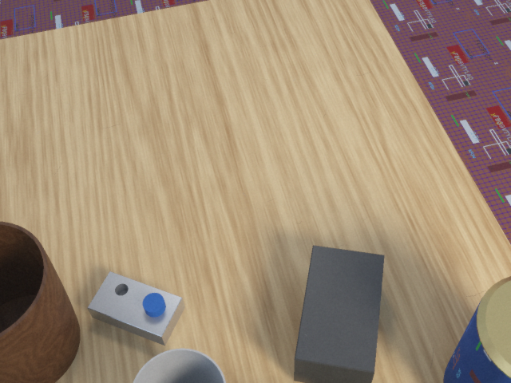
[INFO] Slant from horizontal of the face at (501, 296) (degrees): 0 degrees
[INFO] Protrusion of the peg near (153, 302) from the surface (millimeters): 8 millimeters
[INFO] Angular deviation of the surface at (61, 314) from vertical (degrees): 2 degrees
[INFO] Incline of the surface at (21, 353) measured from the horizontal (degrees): 88 degrees
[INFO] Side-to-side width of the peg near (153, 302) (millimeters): 16 millimeters
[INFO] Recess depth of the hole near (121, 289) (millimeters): 11 millimeters
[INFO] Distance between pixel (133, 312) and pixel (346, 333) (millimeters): 160 millimeters
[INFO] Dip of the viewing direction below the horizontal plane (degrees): 53 degrees
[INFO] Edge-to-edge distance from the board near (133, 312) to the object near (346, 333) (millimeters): 93 millimeters
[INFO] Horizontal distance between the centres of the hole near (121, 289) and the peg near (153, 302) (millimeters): 32 millimeters
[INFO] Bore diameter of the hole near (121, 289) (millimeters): 10 millimeters
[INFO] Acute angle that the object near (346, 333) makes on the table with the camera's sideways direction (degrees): 79 degrees
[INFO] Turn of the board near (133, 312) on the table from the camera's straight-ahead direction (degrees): 64 degrees
